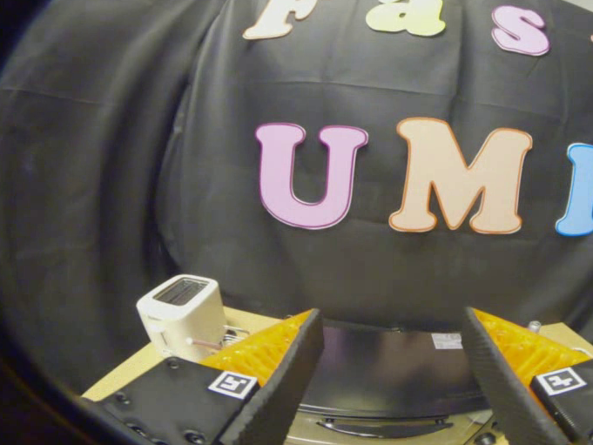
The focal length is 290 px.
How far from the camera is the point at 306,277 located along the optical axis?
770 mm

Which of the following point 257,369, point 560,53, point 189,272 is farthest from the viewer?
point 189,272

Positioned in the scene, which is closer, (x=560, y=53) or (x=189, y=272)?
(x=560, y=53)

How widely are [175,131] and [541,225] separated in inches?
45.34

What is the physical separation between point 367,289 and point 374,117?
1.660 ft

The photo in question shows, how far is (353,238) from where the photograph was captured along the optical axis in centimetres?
70.5

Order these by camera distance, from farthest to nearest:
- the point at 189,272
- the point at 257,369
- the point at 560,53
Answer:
1. the point at 189,272
2. the point at 560,53
3. the point at 257,369

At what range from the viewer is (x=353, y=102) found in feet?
2.129

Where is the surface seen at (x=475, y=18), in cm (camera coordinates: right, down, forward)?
(44.0, -67.7, 48.6)

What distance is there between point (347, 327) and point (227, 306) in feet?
1.300

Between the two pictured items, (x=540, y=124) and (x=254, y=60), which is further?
(x=254, y=60)

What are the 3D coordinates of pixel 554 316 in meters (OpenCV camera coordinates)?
(0.737, 0.370, 0.560)

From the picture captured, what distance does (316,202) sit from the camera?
72.3 cm

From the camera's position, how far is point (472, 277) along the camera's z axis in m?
0.624

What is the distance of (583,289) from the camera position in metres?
0.512

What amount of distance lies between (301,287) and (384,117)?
561 millimetres

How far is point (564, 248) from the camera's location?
0.522 meters

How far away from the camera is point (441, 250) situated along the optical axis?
636 millimetres

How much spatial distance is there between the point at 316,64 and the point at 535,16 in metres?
0.725

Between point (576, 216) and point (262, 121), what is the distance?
939 mm

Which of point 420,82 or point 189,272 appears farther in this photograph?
point 189,272

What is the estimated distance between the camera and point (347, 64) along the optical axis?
2.101ft

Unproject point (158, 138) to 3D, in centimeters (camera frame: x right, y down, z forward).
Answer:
(-48.0, -28.4, 82.7)
